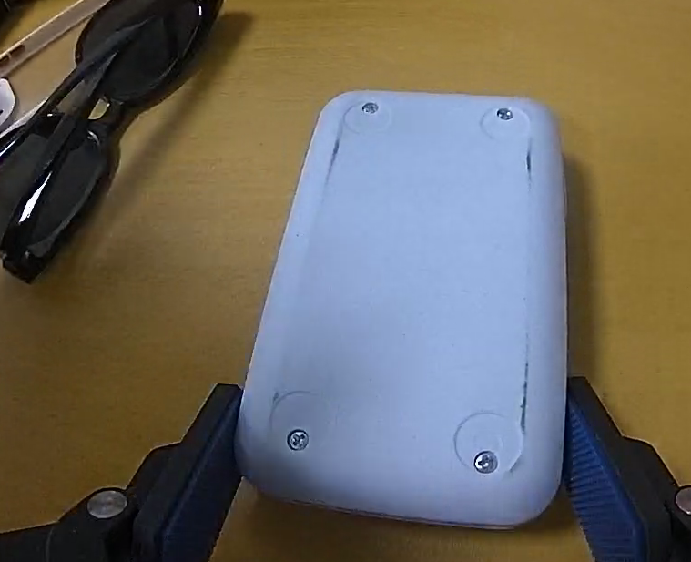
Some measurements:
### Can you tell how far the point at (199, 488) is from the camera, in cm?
about 8.3 cm

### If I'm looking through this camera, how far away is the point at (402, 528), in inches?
about 4.5 in

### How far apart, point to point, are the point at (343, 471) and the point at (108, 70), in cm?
about 16.4 cm

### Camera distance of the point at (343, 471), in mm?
about 94 mm

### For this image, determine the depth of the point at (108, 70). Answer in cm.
about 18.2 cm

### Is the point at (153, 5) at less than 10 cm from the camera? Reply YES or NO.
NO

